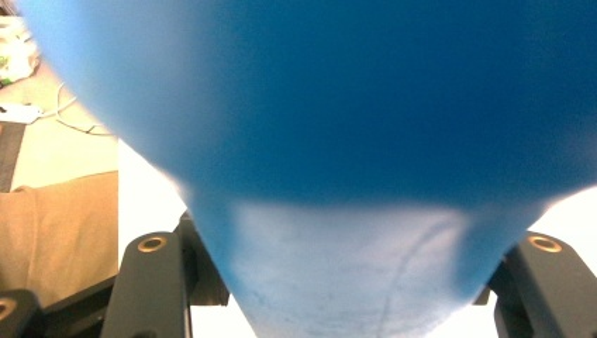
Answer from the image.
Operator: Say which is more distant from the camera: the surface at (23, 44) or the surface at (83, 168).
Robot: the surface at (23, 44)
